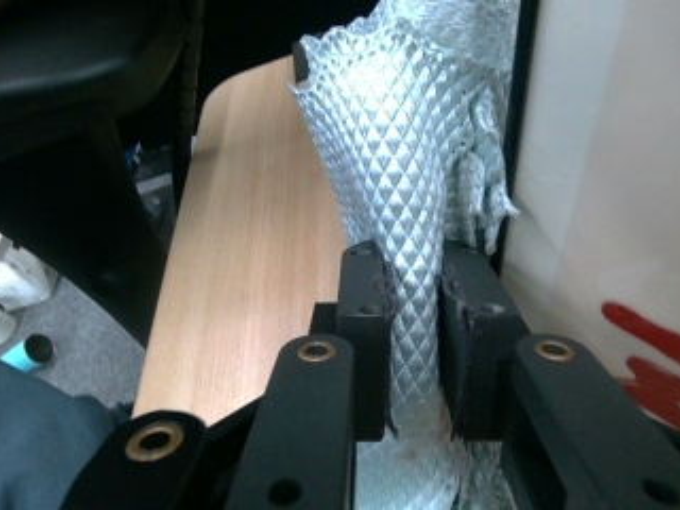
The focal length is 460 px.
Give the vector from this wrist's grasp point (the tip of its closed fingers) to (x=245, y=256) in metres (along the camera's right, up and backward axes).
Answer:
(-0.059, 0.006, -0.105)

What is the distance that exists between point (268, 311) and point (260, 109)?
14.2 cm

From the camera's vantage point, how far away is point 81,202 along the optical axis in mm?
255

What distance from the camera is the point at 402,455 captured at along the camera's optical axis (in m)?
0.09

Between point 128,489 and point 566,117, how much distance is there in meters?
0.07

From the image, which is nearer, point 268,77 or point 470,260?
point 470,260

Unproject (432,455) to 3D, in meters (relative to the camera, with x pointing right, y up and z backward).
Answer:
(0.019, -0.041, -0.092)

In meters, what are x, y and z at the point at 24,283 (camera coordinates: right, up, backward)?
(-0.828, -0.076, -1.266)

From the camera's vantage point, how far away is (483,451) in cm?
9.2

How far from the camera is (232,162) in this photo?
0.26 m

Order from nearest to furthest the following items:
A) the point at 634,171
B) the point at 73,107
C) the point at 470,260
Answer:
the point at 634,171 < the point at 470,260 < the point at 73,107

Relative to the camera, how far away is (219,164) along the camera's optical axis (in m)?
0.26

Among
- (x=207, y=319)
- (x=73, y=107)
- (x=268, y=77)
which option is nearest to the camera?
(x=73, y=107)

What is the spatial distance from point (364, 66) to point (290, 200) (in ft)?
0.47

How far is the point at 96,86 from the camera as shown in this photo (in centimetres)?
16.9

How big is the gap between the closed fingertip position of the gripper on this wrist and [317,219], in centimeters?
10.7

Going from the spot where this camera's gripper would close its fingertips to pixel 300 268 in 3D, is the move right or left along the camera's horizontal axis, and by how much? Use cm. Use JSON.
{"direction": "left", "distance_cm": 3.3}

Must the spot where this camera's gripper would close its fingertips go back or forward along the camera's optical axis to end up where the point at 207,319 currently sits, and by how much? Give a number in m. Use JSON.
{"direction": "forward", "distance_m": 0.092}

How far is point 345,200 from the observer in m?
0.10

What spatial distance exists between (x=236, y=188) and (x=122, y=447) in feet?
0.66

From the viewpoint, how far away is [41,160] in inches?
8.96

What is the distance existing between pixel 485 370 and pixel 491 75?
0.180ft

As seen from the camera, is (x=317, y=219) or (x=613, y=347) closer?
(x=613, y=347)

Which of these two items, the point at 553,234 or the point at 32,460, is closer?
the point at 553,234

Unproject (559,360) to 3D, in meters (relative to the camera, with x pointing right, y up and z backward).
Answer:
(0.032, -0.015, -0.066)

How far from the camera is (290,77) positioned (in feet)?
0.94

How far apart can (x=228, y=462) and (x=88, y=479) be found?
1.8cm
